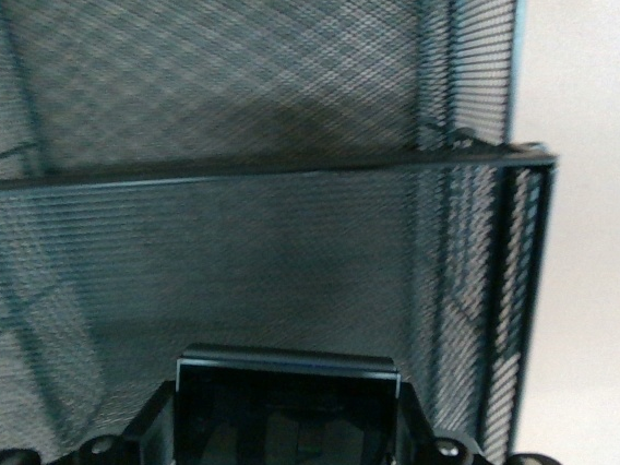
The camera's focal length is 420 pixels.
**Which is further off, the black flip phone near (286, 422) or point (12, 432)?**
Point (12, 432).

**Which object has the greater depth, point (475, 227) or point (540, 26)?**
Point (540, 26).

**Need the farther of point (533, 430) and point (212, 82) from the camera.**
Point (533, 430).

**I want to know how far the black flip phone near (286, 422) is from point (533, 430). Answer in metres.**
0.329 m.

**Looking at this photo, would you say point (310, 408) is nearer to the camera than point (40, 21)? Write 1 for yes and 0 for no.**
1

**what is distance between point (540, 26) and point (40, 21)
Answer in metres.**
0.295 m.

